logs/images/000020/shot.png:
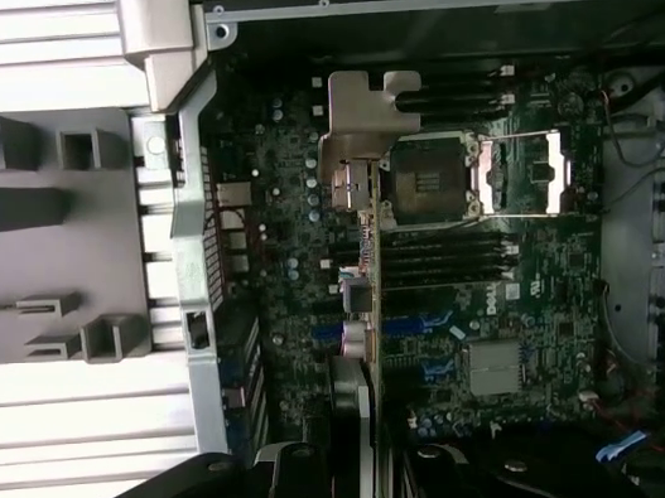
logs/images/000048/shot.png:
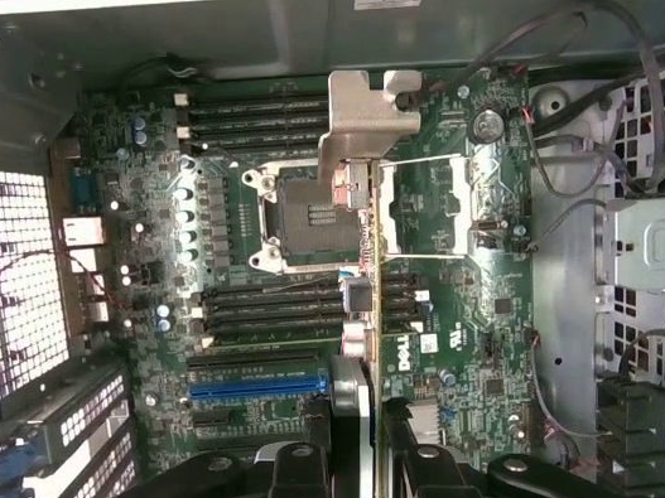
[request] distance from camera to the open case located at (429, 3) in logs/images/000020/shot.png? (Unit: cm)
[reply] 24.0 cm
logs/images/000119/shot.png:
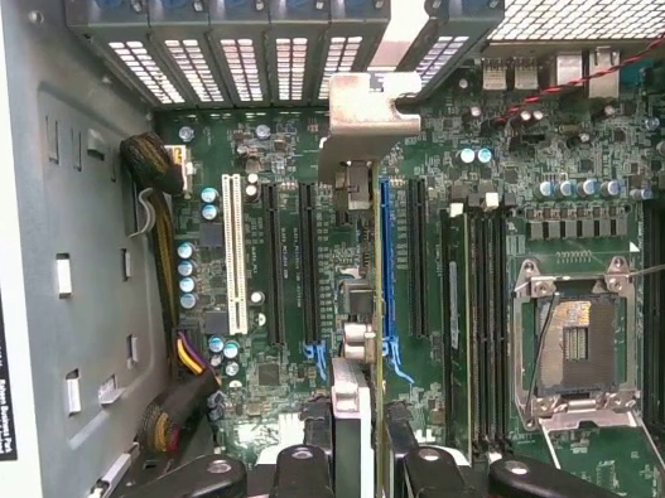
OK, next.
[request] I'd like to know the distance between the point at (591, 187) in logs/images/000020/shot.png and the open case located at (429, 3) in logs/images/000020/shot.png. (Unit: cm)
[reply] 24.1 cm
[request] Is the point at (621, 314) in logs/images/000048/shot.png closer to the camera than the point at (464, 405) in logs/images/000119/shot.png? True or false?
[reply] False
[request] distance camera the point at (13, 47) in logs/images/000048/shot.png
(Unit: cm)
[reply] 22.1 cm
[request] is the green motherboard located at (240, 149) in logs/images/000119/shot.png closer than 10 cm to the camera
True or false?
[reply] False
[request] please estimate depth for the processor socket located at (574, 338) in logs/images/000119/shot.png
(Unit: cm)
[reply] 29.4 cm
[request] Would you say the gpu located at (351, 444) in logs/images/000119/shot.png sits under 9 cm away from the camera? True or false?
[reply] False
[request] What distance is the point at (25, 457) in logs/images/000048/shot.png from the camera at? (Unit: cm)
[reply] 22.4 cm
